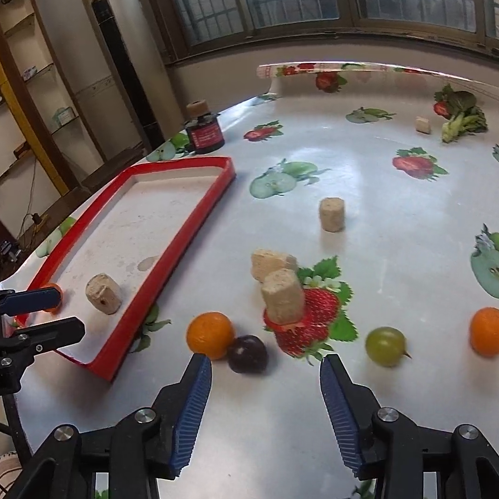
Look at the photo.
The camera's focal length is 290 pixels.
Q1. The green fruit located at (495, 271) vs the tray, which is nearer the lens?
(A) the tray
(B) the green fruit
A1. B

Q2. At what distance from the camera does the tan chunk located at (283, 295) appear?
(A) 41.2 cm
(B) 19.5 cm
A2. B

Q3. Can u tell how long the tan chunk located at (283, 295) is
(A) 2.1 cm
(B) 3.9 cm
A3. B

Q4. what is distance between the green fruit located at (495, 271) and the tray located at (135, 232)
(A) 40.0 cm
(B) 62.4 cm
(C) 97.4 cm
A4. A

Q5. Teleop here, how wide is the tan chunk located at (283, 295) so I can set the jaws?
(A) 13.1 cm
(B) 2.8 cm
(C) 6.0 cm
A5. B

